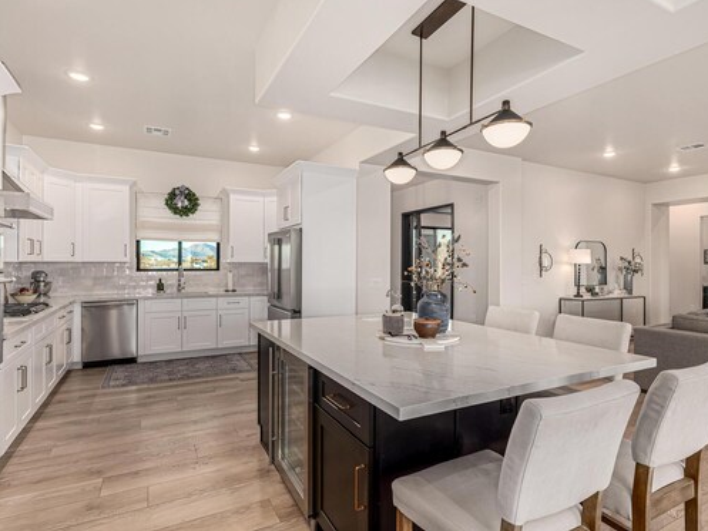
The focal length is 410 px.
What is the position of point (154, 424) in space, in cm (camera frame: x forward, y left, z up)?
(337, 161, -129)

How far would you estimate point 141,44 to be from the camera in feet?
10.1

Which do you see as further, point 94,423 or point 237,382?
point 237,382

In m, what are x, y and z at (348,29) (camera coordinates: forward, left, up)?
(2.03, 0.03, 1.16)

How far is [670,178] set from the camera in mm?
6787

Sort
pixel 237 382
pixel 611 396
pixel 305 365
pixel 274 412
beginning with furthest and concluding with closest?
pixel 237 382 > pixel 274 412 > pixel 305 365 > pixel 611 396

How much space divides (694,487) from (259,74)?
3.32 m

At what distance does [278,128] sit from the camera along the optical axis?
485 cm

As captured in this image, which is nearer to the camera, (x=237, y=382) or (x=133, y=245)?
(x=237, y=382)

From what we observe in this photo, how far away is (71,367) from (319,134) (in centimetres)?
412

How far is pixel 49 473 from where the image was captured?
8.56 ft

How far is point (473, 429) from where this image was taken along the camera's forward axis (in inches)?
68.9

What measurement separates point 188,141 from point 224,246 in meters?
1.59

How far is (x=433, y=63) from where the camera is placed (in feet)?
10.9

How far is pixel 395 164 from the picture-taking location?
299cm

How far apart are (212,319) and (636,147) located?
19.4 feet

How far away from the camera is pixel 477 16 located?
8.84 ft

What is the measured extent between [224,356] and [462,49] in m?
4.70

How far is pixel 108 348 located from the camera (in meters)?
5.15

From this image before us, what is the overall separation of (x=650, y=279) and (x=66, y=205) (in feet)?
29.7

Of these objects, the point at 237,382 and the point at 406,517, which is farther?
the point at 237,382

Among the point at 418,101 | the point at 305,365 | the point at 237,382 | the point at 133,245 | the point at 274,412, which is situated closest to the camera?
the point at 305,365

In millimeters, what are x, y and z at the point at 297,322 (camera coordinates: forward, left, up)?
(2927, 399, -404)
